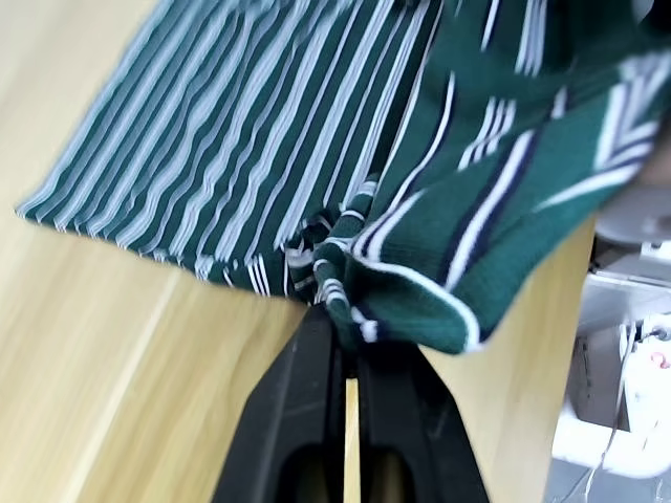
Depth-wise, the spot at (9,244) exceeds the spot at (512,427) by 10.7 centimetres.
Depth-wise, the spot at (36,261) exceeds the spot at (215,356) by 5.3 centimetres.
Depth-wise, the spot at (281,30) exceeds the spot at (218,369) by 6.9 centimetres.
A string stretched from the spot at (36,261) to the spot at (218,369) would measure 19.7 centimetres.
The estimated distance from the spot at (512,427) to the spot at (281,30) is 34.1 centimetres.
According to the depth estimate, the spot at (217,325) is 21.7 centimetres from the camera.
